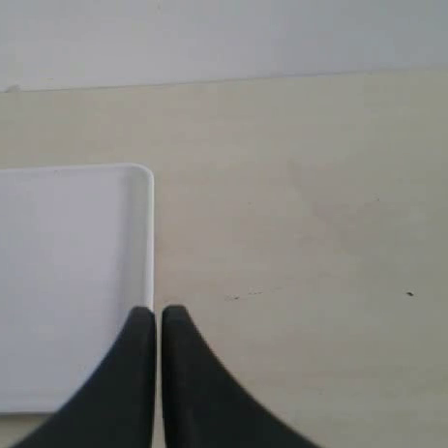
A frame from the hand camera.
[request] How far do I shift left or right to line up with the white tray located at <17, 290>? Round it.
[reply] Around 0.11 m to the left.
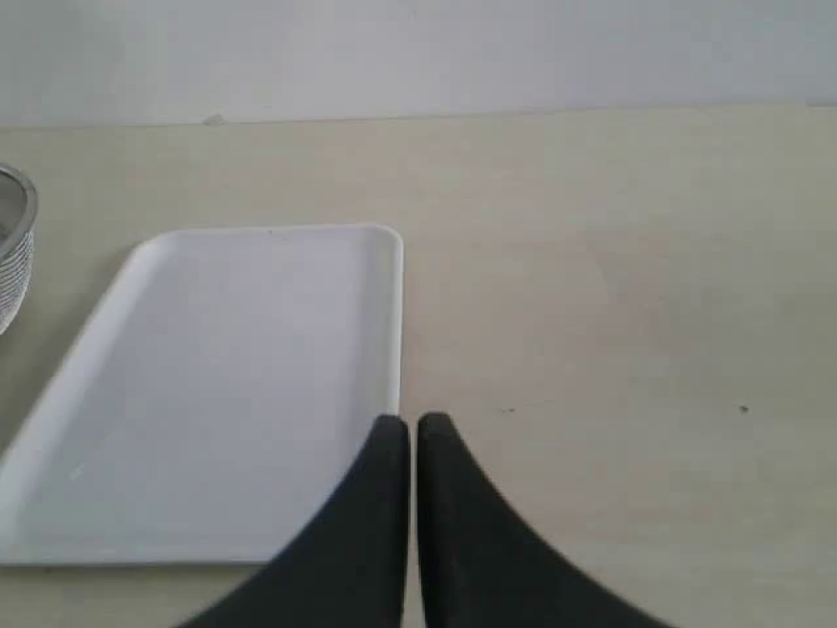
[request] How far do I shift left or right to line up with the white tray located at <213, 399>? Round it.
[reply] Around 0.12 m to the left.
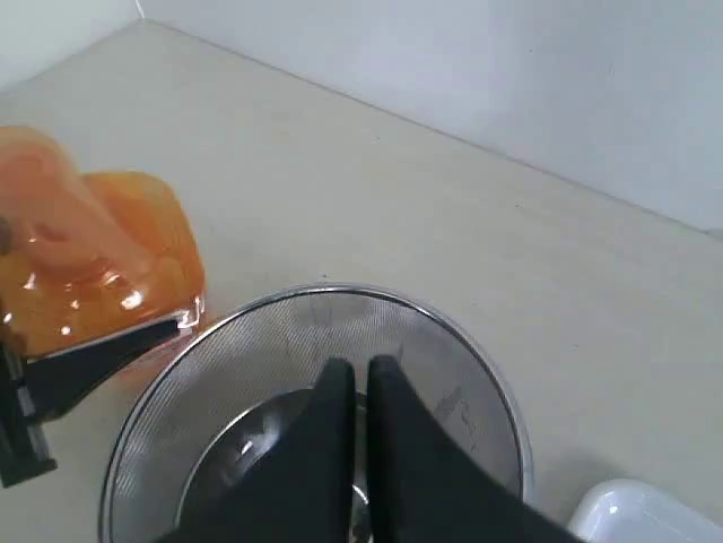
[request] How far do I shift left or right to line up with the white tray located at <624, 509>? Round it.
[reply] Around 0.17 m to the right.
